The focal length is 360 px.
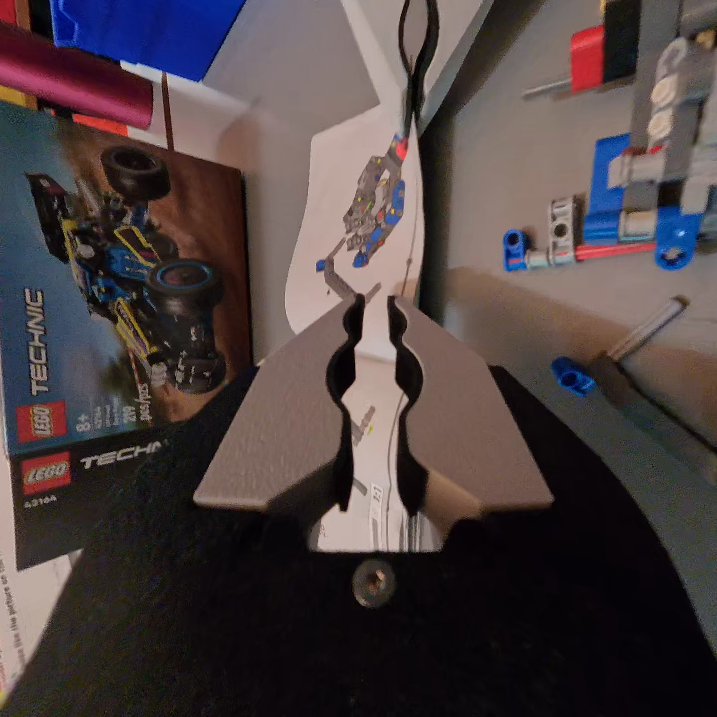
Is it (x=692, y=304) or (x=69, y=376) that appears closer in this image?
(x=692, y=304)

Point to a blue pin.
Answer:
(571,375)

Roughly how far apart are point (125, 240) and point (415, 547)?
251mm

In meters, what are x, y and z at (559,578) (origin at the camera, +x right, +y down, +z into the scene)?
(0.030, 0.033, 0.054)

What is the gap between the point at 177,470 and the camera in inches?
2.88

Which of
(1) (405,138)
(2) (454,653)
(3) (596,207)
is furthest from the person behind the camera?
(1) (405,138)

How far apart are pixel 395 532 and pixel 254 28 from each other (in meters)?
0.357

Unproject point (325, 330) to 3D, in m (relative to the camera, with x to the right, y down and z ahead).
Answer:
(-0.010, -0.009, 0.111)

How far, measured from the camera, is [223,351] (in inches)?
10.99

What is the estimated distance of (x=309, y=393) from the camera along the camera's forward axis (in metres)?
0.089

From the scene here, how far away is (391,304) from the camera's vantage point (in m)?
0.129

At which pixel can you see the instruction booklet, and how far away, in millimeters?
(357, 210), 186 millimeters

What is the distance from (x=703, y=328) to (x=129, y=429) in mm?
291

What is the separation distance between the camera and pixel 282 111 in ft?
0.788

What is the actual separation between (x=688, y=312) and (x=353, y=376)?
0.332 ft

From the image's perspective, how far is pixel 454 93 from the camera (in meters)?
0.146

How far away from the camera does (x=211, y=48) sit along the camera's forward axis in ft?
0.970

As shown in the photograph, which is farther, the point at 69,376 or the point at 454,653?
the point at 69,376

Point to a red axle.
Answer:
(609, 251)

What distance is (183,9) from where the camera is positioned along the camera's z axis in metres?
0.258
